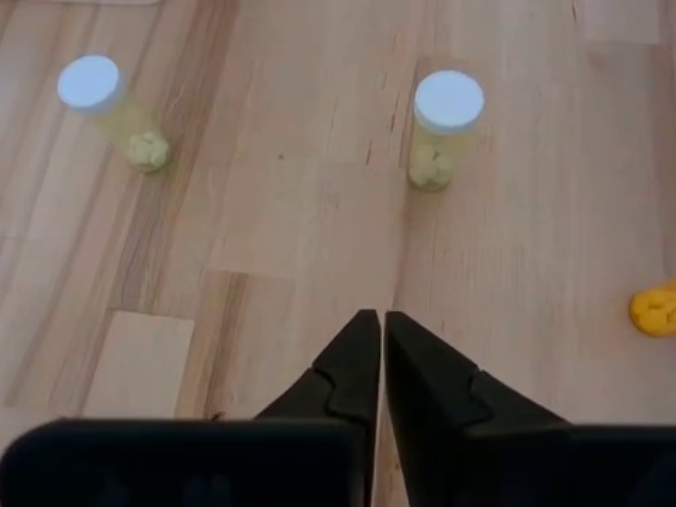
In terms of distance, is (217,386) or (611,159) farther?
(611,159)

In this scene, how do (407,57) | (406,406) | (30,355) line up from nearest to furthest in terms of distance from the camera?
(406,406) < (30,355) < (407,57)

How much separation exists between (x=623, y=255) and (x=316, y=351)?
0.154 metres

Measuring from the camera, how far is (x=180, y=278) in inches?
8.95

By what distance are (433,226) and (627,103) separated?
128 millimetres

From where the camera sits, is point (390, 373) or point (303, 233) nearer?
point (390, 373)

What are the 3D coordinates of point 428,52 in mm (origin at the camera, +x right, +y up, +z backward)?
(52, 114, -259)

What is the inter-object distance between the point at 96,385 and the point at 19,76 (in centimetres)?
19.3

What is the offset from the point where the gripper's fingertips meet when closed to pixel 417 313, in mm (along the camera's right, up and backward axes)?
(26, -8, -105)

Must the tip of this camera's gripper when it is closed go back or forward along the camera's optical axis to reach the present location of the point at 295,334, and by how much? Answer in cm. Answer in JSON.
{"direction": "forward", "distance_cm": 10.6}

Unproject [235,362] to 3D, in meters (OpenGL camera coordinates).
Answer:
(-0.048, -0.051, -0.213)

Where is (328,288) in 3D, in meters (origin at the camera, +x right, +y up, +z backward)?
(-0.004, -0.017, -0.221)

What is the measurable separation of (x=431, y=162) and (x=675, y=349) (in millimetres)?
140

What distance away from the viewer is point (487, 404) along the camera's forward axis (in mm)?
63

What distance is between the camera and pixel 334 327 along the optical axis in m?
0.215

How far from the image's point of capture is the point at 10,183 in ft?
0.823

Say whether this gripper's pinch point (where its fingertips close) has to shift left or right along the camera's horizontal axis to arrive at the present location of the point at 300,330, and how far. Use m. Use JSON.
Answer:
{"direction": "left", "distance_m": 0.029}

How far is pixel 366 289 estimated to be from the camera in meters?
0.219

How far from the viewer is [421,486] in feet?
0.252

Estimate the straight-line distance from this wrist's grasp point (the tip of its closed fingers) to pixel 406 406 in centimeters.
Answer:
2.7

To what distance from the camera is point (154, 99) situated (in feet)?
0.857

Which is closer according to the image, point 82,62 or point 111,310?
point 82,62

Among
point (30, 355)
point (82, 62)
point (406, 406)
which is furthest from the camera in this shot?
point (30, 355)

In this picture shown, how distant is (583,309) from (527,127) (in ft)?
0.324

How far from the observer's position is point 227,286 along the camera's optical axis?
8.84 inches

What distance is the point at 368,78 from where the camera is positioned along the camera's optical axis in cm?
25.6

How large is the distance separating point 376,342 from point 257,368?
13.7 centimetres
